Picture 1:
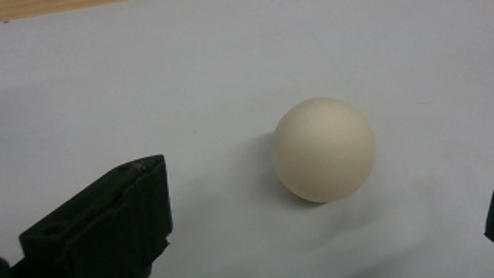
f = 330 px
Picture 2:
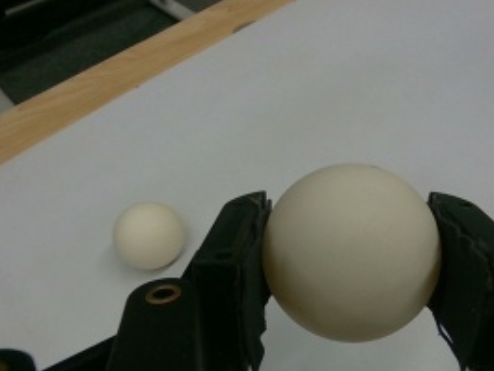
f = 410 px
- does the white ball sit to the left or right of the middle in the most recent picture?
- Left.
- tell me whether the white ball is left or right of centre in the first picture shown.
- Right.
